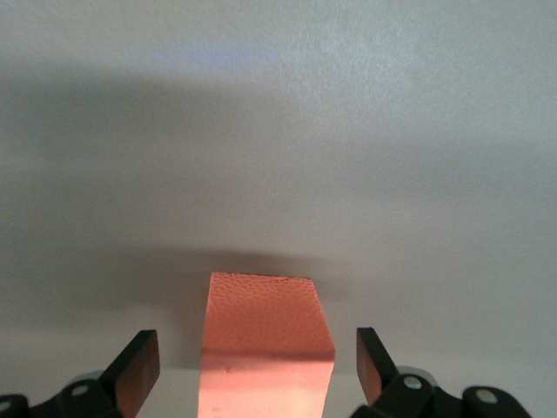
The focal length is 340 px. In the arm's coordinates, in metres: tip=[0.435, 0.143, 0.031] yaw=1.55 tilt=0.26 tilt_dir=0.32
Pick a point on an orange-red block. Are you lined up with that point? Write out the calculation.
Orange-red block: at (267, 352)
Spot straight below the gripper: (258, 333)
Error right in the picture ≈ 0.003 m
Error up in the picture ≈ 0.007 m (as if seen from straight overhead; perspective puts the point's pixel below the landing spot)
Picture right, in the arm's axes = (cos(yaw), sin(yaw)) = (cos(1.55), sin(1.55)) = (0.021, 1.000)
Picture up, in the arm's axes = (-sin(yaw), cos(yaw)) = (-1.000, 0.021)
Move = error right × picture right + error up × picture up = 0.003 × (0.021, 1.000) + 0.007 × (-1.000, 0.021) = (-0.007, 0.003) m
Goal = tip + move = (0.435, 0.143) + (-0.007, 0.003) = (0.428, 0.146) m
Length of the move = √((-0.007)² + 0.003²) = 0.008 m
Lined up (within 0.02 m)? 0.008 < 0.02, so yes
